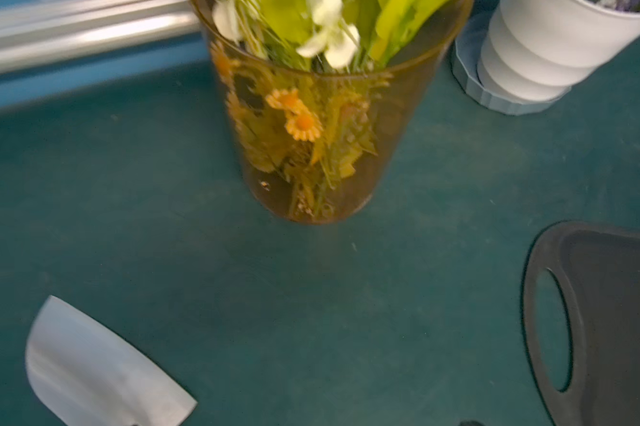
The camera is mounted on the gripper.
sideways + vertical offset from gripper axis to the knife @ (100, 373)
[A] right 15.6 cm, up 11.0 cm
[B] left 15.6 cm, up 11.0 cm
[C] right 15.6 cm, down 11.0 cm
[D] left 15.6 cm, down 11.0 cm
D
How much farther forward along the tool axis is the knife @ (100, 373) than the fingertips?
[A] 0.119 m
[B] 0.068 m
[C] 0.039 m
A
